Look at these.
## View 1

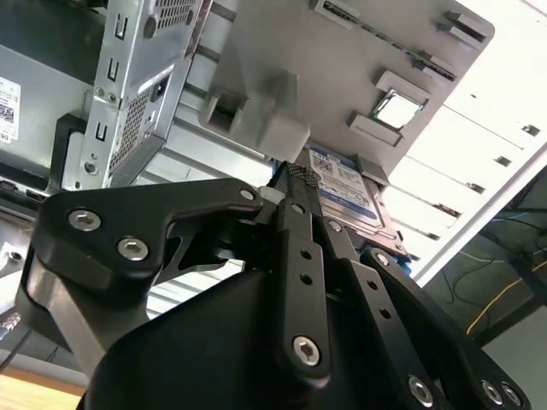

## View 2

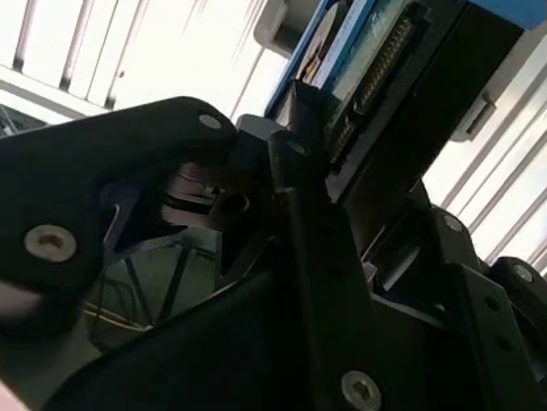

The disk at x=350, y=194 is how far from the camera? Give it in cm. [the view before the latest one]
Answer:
29.4
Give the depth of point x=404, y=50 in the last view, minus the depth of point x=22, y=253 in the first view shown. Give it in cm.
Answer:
-33.6
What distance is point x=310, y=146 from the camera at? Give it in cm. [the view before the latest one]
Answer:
34.4
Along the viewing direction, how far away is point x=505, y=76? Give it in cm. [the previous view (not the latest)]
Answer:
33.0
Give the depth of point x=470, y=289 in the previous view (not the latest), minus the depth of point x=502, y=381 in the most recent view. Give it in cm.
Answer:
151.3
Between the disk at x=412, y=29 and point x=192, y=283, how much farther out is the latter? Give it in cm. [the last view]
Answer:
157.9
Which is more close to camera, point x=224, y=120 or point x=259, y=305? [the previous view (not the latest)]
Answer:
point x=259, y=305
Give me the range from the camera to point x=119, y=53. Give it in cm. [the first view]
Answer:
17.0
